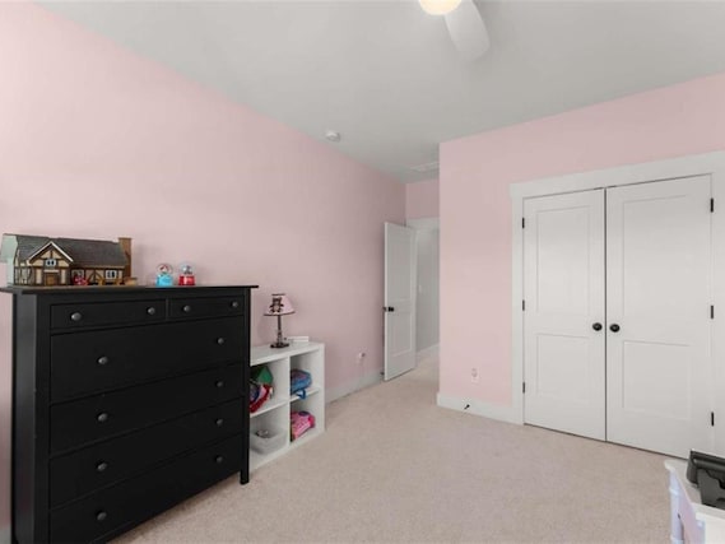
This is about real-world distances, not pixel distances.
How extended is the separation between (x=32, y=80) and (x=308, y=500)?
2.67 metres

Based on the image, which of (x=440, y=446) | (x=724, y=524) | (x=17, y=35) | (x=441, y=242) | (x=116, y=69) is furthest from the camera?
(x=441, y=242)

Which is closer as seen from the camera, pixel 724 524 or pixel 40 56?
pixel 724 524

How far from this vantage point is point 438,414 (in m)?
3.22

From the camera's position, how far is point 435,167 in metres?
4.15

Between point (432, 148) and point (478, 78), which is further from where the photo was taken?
point (432, 148)

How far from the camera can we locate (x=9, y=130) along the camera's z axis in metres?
1.77

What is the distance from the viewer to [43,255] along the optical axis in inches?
62.8

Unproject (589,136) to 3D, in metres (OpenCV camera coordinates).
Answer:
(1.85, -1.09, 2.70)

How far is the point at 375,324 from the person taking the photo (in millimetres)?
4317

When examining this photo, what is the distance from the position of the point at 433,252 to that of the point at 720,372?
421cm

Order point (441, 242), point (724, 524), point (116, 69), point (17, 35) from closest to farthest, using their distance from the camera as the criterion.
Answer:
point (724, 524) → point (17, 35) → point (116, 69) → point (441, 242)

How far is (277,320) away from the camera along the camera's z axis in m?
3.09

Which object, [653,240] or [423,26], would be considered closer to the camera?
[423,26]

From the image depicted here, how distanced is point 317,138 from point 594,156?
2444 millimetres

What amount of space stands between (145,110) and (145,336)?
1454 mm

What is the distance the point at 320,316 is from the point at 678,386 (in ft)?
9.70

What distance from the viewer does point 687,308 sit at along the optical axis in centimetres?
232

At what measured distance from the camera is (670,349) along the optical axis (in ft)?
7.83

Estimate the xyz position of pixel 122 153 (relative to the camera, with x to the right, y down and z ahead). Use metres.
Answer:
(-1.42, -0.71, 2.14)

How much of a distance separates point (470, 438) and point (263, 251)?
2291 mm

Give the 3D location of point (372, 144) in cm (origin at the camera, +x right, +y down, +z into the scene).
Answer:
(12, -129, 350)

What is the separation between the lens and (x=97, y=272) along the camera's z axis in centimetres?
184
